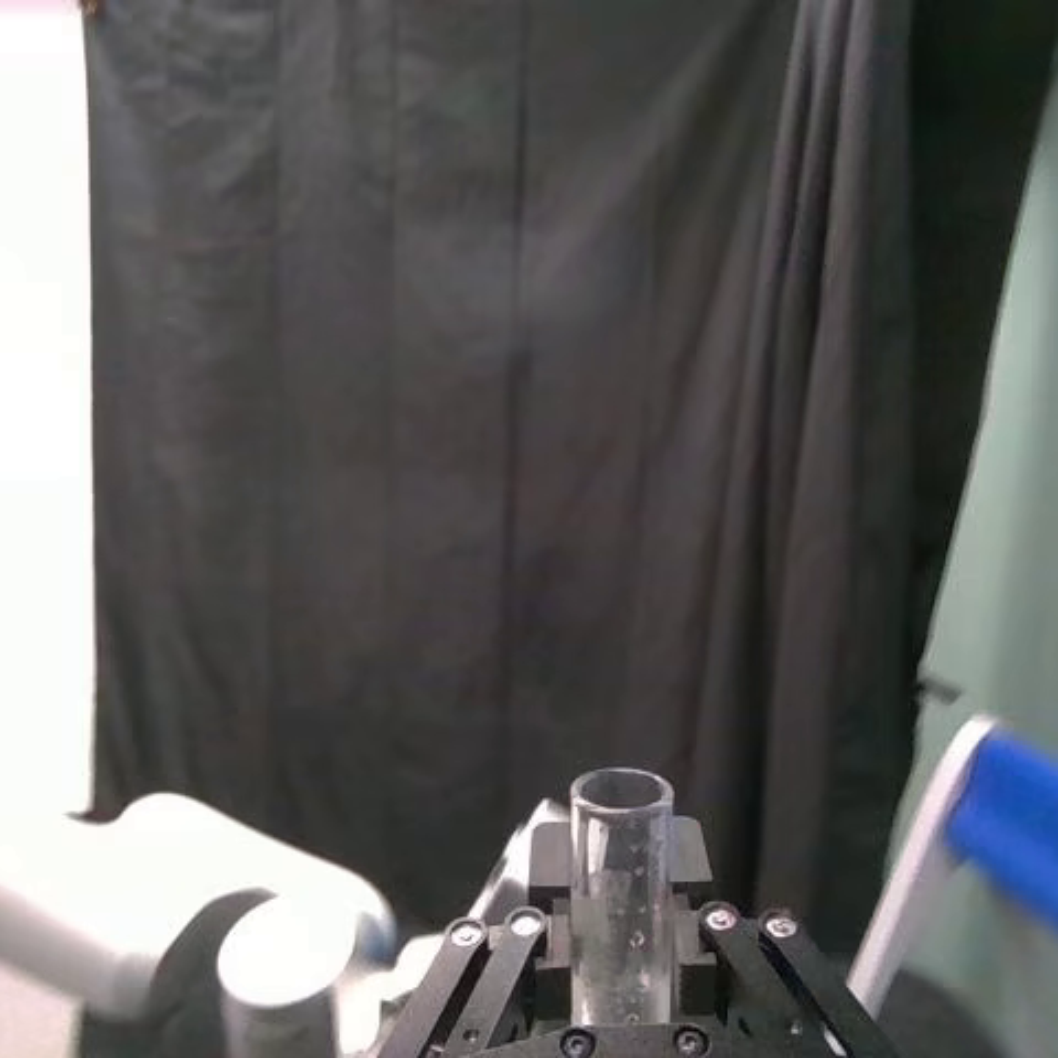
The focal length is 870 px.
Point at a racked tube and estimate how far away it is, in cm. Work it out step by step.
Pixel: (631, 948)
Endpoints: (571, 897), (668, 897)
Size in pixels = 668 - 571 = 97 px
Physical size ≈ 1.7 cm
Depth = focal length * physical size / size in pixels = 870 * 1.7 / 97 = 15.2 cm
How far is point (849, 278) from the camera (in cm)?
89.7
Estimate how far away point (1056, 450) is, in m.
1.095
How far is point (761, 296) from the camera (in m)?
1.054
